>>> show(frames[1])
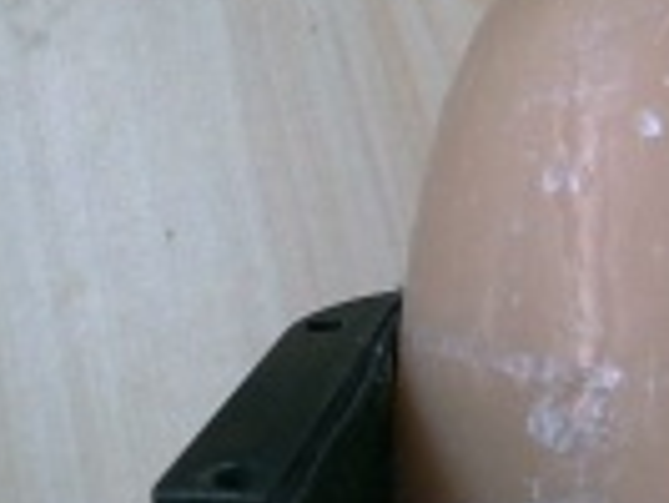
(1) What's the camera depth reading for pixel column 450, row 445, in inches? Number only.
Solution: 3.0
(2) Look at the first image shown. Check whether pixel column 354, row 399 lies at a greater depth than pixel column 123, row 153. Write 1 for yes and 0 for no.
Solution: 0
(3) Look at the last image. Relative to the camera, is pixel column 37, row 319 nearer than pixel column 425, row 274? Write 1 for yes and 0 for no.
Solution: 0
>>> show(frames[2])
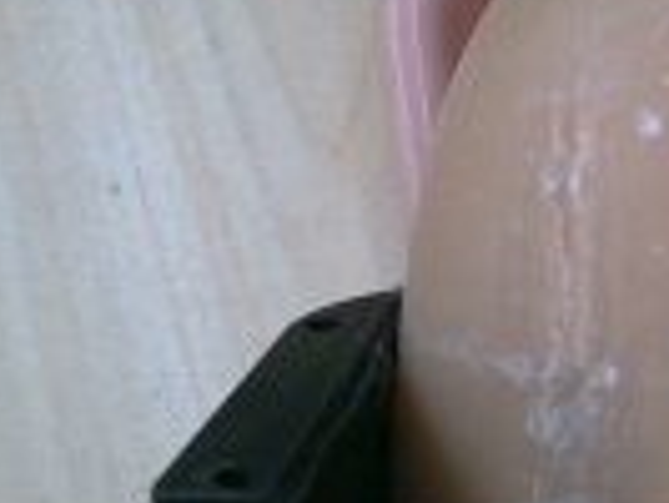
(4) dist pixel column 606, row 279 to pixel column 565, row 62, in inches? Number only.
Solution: 0.6
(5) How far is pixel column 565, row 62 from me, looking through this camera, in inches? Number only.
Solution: 2.9
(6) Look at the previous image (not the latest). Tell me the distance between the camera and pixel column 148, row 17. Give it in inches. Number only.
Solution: 8.6
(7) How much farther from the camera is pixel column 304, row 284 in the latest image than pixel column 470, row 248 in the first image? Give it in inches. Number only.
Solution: 3.6
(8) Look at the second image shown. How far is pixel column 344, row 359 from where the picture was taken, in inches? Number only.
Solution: 3.2
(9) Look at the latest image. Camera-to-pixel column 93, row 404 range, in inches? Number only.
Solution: 6.8
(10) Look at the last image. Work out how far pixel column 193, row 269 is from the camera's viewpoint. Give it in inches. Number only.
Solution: 6.7
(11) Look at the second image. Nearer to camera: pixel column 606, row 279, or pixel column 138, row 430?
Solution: pixel column 606, row 279
